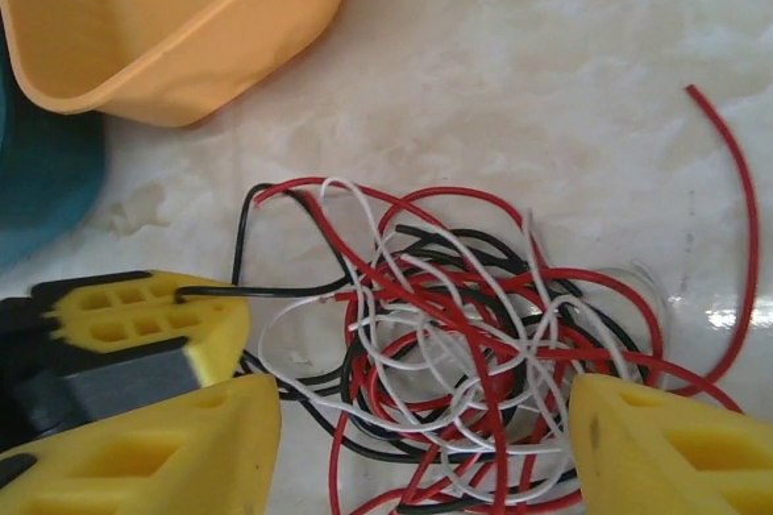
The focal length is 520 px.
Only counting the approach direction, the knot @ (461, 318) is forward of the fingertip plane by 4 inches.
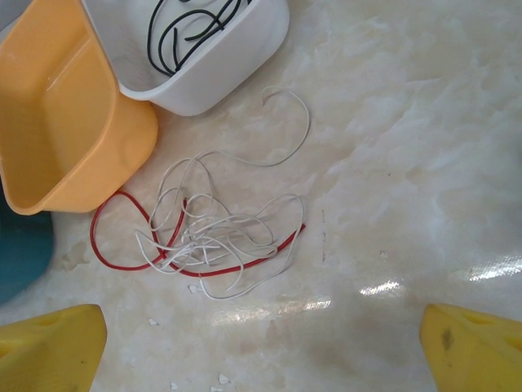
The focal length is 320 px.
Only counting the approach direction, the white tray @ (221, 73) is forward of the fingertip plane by 8 inches.
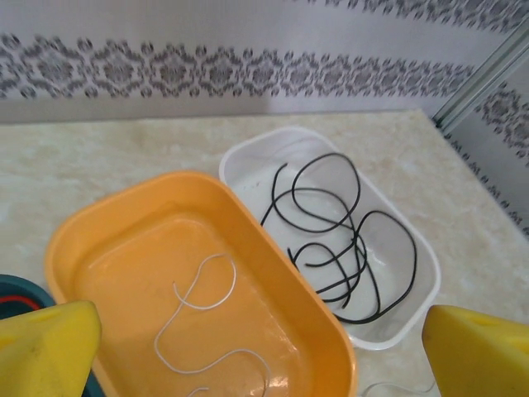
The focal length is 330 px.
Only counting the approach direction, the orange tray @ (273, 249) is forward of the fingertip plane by 7 inches.
